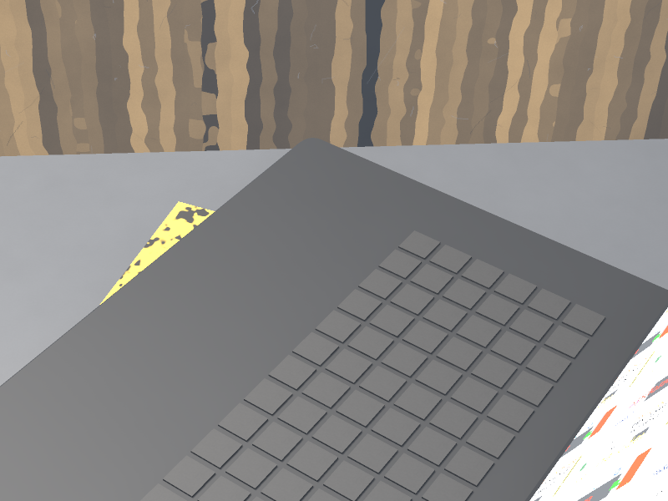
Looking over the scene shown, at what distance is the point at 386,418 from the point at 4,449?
0.17 meters

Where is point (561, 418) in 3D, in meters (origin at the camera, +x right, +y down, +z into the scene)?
(0.104, 0.077, 0.583)

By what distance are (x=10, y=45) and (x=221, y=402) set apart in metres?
0.31

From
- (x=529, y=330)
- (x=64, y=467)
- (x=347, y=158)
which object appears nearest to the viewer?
(x=64, y=467)

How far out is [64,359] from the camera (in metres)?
0.60

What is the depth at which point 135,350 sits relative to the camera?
0.61 m

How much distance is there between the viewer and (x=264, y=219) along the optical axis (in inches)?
26.89

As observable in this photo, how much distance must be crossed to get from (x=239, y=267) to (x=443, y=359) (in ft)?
0.39

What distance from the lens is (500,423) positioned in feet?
1.90

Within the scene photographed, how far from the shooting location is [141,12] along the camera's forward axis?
773mm

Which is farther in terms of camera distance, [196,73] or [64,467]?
[196,73]

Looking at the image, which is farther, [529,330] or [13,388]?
[529,330]

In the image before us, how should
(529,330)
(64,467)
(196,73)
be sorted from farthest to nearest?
(196,73), (529,330), (64,467)

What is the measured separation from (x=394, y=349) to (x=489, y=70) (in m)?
0.28

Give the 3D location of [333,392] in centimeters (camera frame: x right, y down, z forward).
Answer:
(0.0, 6.5, 58.9)

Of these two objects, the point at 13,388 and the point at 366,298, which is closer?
the point at 13,388

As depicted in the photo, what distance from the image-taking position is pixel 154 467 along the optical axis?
553 millimetres

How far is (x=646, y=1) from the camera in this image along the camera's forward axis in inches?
31.56

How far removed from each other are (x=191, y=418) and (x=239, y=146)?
1.003 feet

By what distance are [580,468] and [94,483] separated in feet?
0.67

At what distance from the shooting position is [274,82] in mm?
814

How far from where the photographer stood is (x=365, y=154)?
75.1 cm

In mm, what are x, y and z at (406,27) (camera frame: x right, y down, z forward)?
(45, -139, 797)
